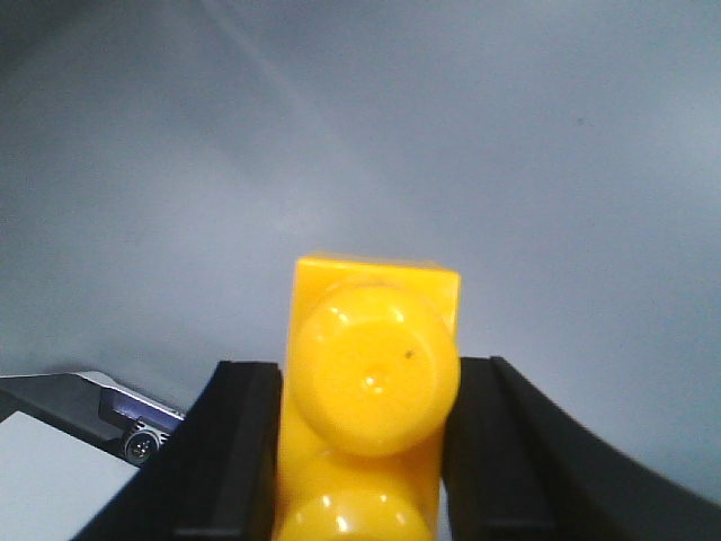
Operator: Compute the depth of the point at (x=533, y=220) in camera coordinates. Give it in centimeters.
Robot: 112.4 centimeters
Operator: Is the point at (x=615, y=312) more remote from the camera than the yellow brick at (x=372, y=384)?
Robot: yes
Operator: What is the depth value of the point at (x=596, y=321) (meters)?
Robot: 1.093 meters
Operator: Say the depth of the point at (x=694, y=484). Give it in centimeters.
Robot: 104.4 centimeters
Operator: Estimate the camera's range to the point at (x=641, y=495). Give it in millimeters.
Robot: 76 millimeters
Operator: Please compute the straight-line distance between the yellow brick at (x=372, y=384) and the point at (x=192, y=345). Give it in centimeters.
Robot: 98.5 centimeters
